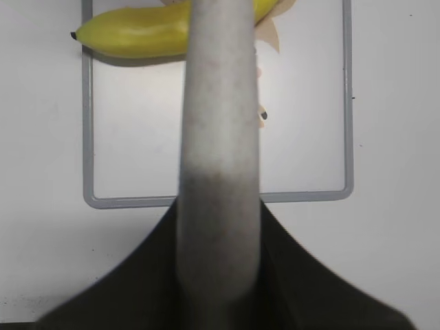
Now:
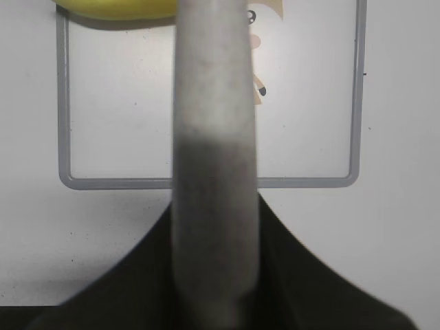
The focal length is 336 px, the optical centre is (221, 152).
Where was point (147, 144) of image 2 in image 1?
[163, 165]
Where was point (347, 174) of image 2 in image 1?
[343, 187]
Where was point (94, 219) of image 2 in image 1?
[115, 236]
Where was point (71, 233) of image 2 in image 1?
[94, 250]
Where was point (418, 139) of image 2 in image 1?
[405, 154]
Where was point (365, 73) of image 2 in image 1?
[353, 97]
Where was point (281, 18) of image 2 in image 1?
[278, 52]
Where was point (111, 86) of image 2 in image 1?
[130, 115]
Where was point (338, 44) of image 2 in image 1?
[329, 73]
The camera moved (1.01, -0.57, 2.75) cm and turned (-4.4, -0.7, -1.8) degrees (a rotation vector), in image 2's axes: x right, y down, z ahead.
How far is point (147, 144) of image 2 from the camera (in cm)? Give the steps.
Match in image 1: (163, 165)
Lens distortion: small
With the camera's turn undone = (163, 165) rotated by (4.4, 0.7, 1.8) degrees = (167, 137)
Shift in x = 167 - 147 = 20 px
Pixels from centre = 167 - 221 = -54 px
Depth = (focal length * move right - pixels from centre * move ahead) / shift = (336 * 1.01 - (-54) * 2.75) / 20 = (339.36 - (-148.5)) / 20 = 487.86 / 20 = 24.4 cm
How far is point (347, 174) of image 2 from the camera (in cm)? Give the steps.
Match in image 1: (343, 187)
Lens distortion: small
With the camera's turn undone = (343, 187) rotated by (4.4, 0.7, 1.8) degrees = (346, 165)
Shift in y = 165 - 174 = -9 px, too small to triangulate
Estimated depth: about 25.6 cm
